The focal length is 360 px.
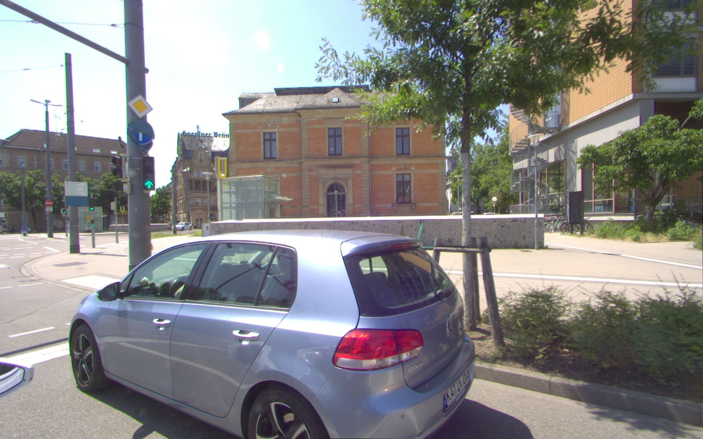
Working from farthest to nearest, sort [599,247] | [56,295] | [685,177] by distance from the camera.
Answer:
[685,177], [599,247], [56,295]

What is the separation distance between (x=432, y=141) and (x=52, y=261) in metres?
17.6

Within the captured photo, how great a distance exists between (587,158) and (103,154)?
88238 mm

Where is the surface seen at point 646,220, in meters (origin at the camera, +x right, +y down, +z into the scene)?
(15.84, -0.31, 19.31)

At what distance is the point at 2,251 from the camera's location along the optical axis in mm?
20065

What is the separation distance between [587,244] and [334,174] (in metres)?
20.7

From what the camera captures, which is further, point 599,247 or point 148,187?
point 599,247

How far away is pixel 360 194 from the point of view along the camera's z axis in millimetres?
32326

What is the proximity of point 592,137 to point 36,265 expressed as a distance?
31.6 metres

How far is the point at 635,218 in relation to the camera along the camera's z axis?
20232mm

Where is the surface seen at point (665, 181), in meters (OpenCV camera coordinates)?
(16.56, -2.26, 18.97)

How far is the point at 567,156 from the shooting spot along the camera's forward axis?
90.2ft

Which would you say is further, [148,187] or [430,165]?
[430,165]

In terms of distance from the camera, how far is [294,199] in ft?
110

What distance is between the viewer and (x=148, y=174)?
881 centimetres

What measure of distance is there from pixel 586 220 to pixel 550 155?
7707 millimetres

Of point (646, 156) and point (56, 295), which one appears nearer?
point (56, 295)

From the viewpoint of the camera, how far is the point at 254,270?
4315 millimetres

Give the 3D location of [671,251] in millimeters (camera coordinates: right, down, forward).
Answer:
(11613, 895, 13069)

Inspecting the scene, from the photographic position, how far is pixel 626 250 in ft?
46.0

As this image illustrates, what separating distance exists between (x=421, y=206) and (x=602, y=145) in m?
14.1

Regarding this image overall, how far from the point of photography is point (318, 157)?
107 feet

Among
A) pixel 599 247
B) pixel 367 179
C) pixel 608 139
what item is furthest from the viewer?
pixel 367 179
